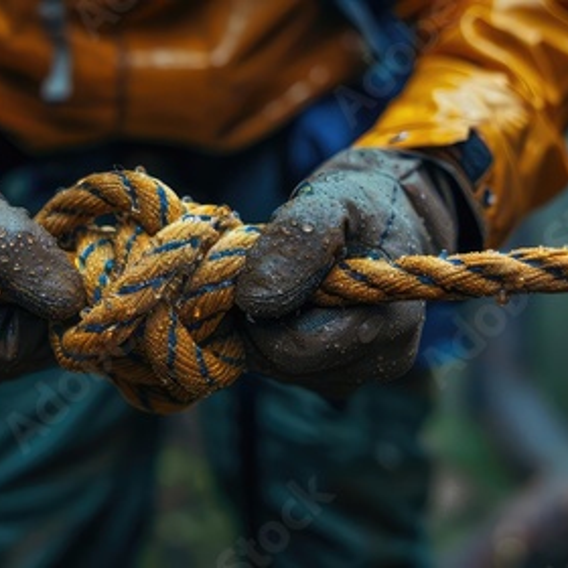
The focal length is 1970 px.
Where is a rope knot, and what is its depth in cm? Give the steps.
Location: (151, 289)
Endpoints: (112, 173), (189, 402)
Size in pixels = sqrt((189 - 112)**2 + (402 - 173)**2) = 242 px
Physical size ~ 12.1 cm
Distance = focal length * physical size / size in pixels = 1970 * 12.1 / 242 = 98.5 cm
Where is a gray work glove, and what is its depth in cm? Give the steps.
Location: (331, 236)
Endpoints: (282, 380), (406, 153)
Size in pixels = sqrt((406 - 282)**2 + (380 - 153)**2) = 259 px
Physical size ~ 12.9 cm
Distance = focal length * physical size / size in pixels = 1970 * 12.9 / 259 = 98.1 cm
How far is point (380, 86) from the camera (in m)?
1.26
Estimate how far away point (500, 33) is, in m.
1.16
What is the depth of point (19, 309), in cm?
100.5
